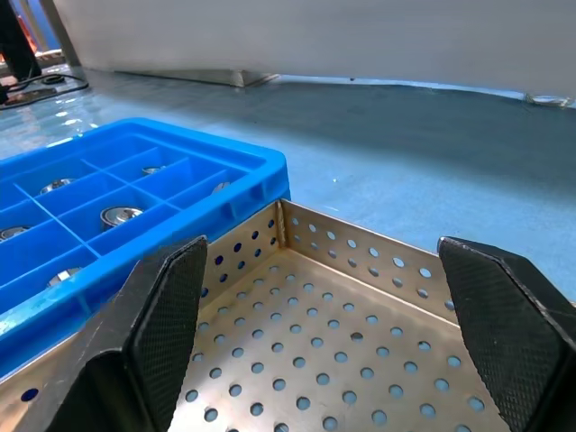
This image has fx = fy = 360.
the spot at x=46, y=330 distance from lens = 15 cm
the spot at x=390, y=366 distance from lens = 17 cm
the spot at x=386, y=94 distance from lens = 54 cm
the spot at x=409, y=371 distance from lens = 17 cm
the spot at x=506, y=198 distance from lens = 28 cm
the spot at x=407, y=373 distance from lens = 17 cm
